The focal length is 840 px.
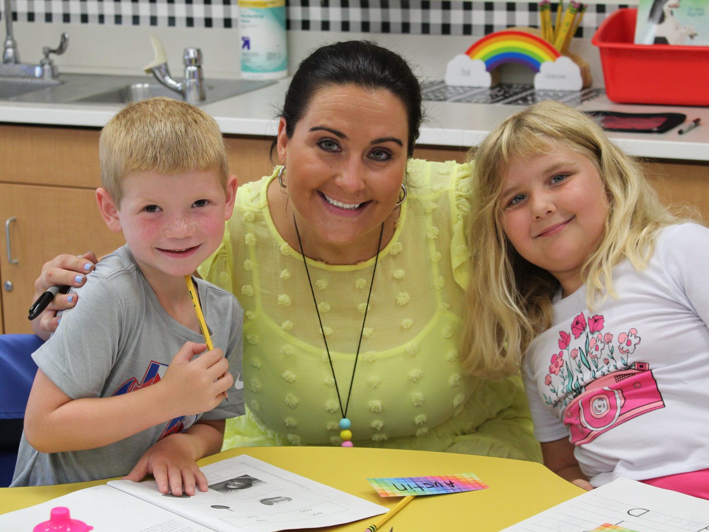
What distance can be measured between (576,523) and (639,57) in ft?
5.43

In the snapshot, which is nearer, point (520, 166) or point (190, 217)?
point (190, 217)

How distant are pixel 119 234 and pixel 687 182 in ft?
4.93

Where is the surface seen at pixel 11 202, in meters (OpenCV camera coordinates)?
(-1.00, -0.18, 2.44)

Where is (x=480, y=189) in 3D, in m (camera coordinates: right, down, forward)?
(0.22, -0.14, 1.48)

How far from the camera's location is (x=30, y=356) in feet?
4.08

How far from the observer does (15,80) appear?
2.88 meters

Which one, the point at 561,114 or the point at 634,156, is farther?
the point at 634,156

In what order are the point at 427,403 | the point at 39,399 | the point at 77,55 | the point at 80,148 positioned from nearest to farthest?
the point at 39,399 → the point at 427,403 → the point at 80,148 → the point at 77,55

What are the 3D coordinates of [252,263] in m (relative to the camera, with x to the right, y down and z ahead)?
(-0.18, 0.00, 1.51)

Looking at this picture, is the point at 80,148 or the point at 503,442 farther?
the point at 80,148

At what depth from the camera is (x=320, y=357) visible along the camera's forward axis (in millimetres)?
1477

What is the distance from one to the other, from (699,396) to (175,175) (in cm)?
83

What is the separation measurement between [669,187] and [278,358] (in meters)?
1.03

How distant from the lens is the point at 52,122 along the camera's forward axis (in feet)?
7.52

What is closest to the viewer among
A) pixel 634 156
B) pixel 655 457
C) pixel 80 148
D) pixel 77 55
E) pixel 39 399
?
pixel 39 399

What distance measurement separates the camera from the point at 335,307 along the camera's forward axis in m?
1.50

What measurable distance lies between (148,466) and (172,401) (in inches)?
3.6

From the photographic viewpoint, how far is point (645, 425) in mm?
1272

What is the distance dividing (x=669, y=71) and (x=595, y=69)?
0.37m

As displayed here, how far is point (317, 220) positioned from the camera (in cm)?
139

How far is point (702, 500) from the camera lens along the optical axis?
94 cm

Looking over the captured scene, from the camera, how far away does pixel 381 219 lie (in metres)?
1.40
